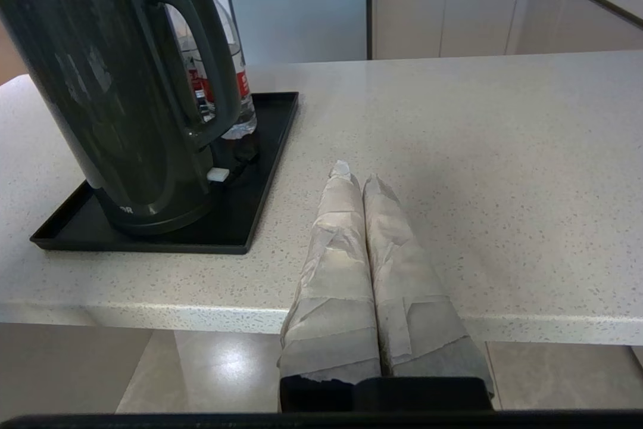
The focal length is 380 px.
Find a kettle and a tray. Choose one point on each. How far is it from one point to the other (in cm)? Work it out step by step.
Kettle: at (97, 48), depth ≈ 28.6 cm
Tray: at (76, 230), depth ≈ 42.8 cm
Offset in the image plane ≈ 18.0 cm
Depth offset = 42.8 - 28.6 = 14.2 cm
Straight-line distance = √(offset in the image plane² + depth offset²) = √(18.0² + 14.2²) = 22.9 cm
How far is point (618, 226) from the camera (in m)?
0.378
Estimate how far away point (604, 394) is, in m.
1.060
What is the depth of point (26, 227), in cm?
44.3
